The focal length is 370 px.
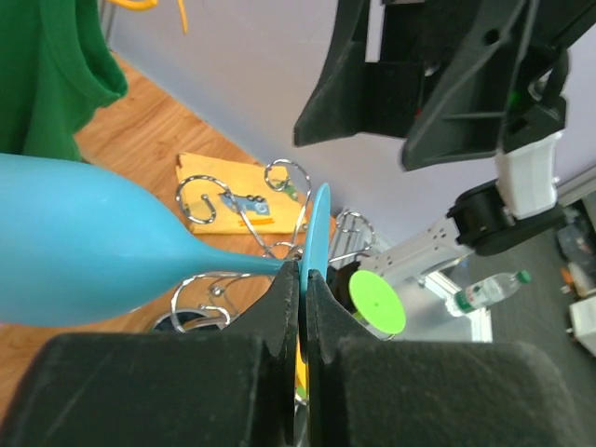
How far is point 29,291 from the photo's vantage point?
133 millimetres

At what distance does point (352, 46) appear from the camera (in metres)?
0.228

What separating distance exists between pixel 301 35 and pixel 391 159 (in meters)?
0.339

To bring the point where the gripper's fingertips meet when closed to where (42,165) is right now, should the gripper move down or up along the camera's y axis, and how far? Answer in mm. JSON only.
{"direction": "up", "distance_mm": 44}

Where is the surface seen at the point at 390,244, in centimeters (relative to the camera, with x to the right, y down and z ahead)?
(24.6, 5.0, 103.2)

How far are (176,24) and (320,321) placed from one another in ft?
2.947

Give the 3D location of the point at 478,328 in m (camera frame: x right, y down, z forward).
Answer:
(0.508, 0.296, 1.052)

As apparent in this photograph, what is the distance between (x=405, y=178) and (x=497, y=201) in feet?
1.202

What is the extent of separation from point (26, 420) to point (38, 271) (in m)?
0.127

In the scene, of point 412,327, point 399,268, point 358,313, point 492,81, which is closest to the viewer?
point 492,81

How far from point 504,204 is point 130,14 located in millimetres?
866

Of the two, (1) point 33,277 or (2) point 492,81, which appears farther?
(2) point 492,81

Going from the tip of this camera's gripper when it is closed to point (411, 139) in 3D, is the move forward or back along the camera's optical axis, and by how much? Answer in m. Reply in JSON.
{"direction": "forward", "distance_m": 0.020}

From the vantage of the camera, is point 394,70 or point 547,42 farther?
point 547,42

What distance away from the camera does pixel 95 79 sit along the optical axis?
0.340 metres

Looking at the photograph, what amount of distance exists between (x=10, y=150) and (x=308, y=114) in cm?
37.7

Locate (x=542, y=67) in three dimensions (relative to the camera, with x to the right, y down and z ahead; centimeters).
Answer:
(18.8, -12.6, 28.4)

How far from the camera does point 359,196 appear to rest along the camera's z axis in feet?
3.178

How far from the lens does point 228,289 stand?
0.678m

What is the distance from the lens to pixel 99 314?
0.146 m

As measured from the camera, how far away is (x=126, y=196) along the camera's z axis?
15.0cm

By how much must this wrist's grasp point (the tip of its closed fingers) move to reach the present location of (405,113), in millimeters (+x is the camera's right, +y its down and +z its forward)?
(69, -95, 96)

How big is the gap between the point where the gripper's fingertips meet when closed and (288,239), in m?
0.676

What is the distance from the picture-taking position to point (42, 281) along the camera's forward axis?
0.133 meters

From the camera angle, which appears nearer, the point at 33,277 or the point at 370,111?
the point at 33,277

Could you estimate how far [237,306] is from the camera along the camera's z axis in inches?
26.44

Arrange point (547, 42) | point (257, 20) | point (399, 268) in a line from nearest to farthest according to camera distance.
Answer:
point (547, 42)
point (399, 268)
point (257, 20)
